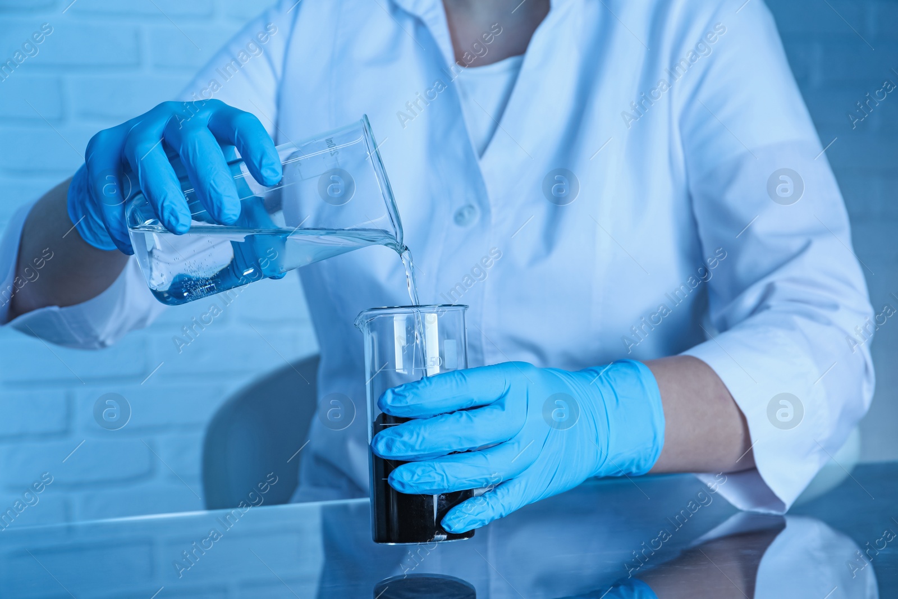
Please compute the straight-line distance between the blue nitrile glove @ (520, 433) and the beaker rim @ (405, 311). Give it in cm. Measured in 3D, the distance from the blue nitrile glove @ (520, 433) to the beaker rim @ (405, 311) is 12.8cm.
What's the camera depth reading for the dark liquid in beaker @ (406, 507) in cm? From the viewpoint of this photo, the dark liquid in beaker @ (406, 507) is 61.6cm away.
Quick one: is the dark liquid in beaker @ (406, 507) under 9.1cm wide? Yes.
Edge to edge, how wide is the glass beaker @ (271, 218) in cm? The width of the glass beaker @ (271, 218) is 8.5cm.
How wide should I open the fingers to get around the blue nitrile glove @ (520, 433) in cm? The estimated width of the blue nitrile glove @ (520, 433) is 9.4cm.
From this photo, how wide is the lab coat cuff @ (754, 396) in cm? Edge to edge, the lab coat cuff @ (754, 396) spans 14.0cm.
